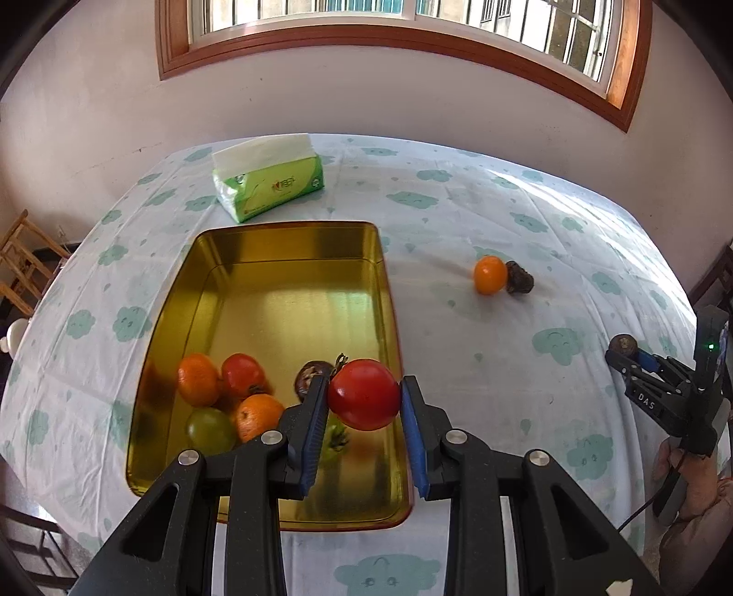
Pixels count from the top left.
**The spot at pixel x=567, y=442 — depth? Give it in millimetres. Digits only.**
178

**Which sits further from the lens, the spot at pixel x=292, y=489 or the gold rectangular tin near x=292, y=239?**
gold rectangular tin near x=292, y=239

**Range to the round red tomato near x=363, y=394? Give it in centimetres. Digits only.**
10.8

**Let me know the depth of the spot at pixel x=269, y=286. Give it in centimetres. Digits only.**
25.8

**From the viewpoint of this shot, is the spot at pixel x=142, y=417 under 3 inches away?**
No

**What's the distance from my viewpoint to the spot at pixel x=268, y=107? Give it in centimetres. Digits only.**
63.1

